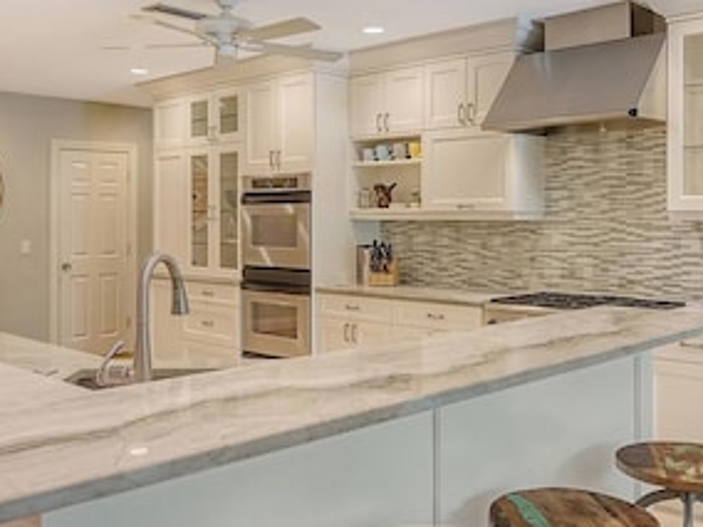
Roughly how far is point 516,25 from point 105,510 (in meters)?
3.63

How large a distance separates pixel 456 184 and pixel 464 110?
43cm

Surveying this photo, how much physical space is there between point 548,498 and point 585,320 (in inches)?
26.6

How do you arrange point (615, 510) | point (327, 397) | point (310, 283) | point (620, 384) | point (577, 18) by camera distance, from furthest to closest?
point (310, 283)
point (577, 18)
point (620, 384)
point (615, 510)
point (327, 397)

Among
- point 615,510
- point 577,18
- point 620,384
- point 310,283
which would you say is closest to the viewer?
point 615,510

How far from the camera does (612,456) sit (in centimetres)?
237

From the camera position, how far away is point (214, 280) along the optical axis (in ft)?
19.0

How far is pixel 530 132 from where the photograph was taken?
4400 mm

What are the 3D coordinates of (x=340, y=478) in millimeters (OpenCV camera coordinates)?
(-20, 417, 1589)

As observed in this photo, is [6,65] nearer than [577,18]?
No

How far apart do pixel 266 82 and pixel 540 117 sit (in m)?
2.12

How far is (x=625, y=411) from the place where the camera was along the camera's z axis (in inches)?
95.5

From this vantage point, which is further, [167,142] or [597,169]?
[167,142]

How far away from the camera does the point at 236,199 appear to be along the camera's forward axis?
567cm

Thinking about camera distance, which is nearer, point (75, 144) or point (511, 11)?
point (511, 11)

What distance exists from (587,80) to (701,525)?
211 centimetres

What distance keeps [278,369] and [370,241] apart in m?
3.83

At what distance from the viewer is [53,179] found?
276 inches

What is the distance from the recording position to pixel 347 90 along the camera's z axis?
17.2 feet

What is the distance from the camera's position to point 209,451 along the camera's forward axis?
1.11 metres

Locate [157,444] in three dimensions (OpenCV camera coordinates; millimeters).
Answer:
(-268, 248, 1130)

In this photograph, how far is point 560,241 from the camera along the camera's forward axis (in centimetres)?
452

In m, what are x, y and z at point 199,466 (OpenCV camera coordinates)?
(-0.20, 0.27, 1.10)
